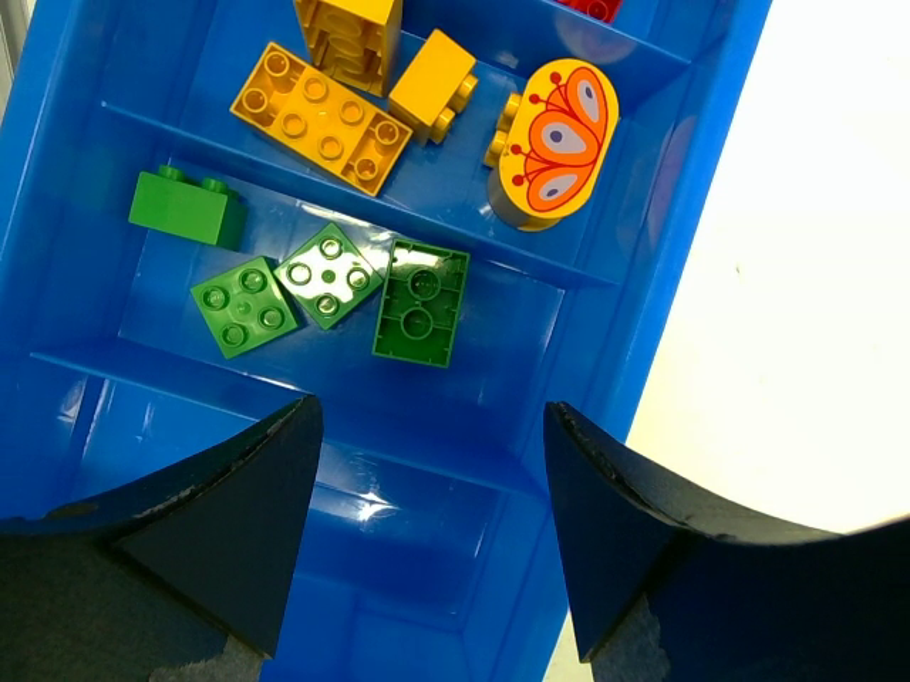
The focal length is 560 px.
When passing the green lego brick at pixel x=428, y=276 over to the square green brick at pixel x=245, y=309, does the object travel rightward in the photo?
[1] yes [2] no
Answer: [2]
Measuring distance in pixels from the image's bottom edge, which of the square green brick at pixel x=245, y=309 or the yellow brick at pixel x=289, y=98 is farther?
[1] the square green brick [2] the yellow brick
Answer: [2]
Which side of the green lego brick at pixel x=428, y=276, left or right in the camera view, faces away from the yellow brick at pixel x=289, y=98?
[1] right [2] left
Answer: [1]
